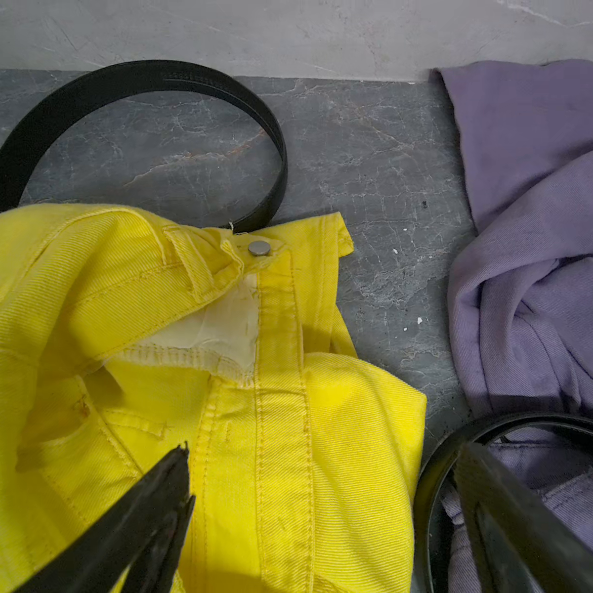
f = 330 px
If the robot picked up the mauve cloth garment at pixel (566, 338) and set it down at the yellow cloth at pixel (94, 336), would the object move farther from the camera or closer to the camera?

Closer.

Where is the black belt at pixel (127, 79) vertically in the frame compared to the mauve cloth garment at pixel (566, 338), up or down?

Up.

Toward which side of the frame must the yellow cloth at pixel (94, 336) be moved to get to the mauve cloth garment at pixel (566, 338)? Say left or right.

Right.

Relative position in the image: is the black belt at pixel (127, 79) right or left of the mauve cloth garment at pixel (566, 338)?

Left.

Down or up: in the picture, where is the black belt at pixel (127, 79) compared with the yellow cloth at pixel (94, 336)?

Up.

